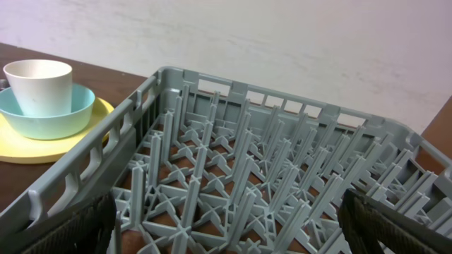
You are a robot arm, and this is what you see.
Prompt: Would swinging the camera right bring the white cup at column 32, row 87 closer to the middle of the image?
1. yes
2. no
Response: 2

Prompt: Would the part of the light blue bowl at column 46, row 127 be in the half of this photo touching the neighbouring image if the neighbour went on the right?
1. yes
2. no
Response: 2

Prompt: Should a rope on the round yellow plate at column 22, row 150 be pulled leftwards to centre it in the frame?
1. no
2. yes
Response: 1

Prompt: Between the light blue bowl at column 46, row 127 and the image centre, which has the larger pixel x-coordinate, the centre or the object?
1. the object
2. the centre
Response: 2

